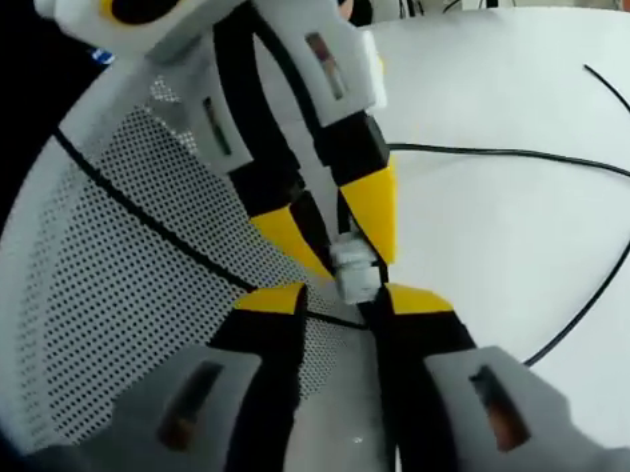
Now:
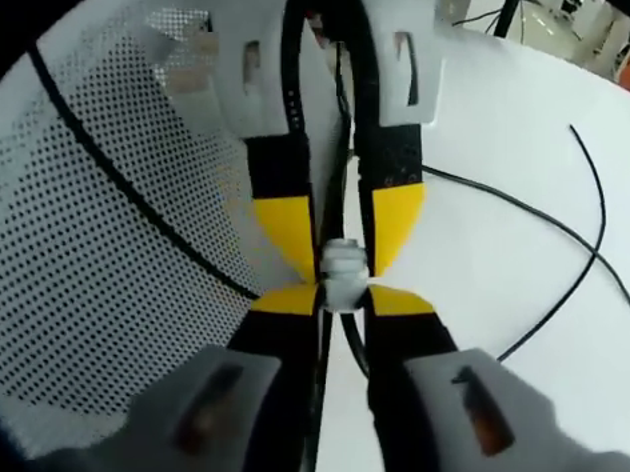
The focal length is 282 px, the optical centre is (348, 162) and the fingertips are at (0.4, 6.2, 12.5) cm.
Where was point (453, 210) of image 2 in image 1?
[488, 182]
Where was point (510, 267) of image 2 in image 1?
[564, 224]
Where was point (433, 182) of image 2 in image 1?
[460, 160]
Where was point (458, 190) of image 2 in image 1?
[488, 161]
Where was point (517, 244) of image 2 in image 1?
[565, 199]
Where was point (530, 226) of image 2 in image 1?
[573, 176]
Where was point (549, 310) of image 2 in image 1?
[618, 256]
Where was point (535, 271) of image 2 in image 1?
[592, 221]
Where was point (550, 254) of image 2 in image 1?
[603, 198]
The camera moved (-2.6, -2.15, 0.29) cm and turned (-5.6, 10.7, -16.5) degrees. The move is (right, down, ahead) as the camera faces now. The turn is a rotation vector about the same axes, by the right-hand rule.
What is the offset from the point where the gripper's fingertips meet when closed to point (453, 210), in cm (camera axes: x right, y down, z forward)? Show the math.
In image 1: (488, 182)
Lens distortion: too large to triangulate
Depth by eye ≈ 27.6 cm
Right of the camera ≈ 10.9 cm
Down from the camera ≈ 4.9 cm
From the fingertips = (right, down, depth) − fingertips = (10.9, 4.9, 27.6) − (0.4, 6.2, 12.5) = (10.5, -1.3, 15.1) cm
Would closing now pinch that exact spot? no
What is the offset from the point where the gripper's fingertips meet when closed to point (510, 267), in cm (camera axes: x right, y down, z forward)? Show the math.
In image 1: (564, 224)
Lens distortion: too large to triangulate
Depth by eye ≈ 24.1 cm
Right of the camera ≈ 16.7 cm
Down from the camera ≈ 10.8 cm
From the fingertips = (right, down, depth) − fingertips = (16.7, 10.8, 24.1) − (0.4, 6.2, 12.5) = (16.3, 4.6, 11.6) cm
Would closing now pinch that exact spot? no
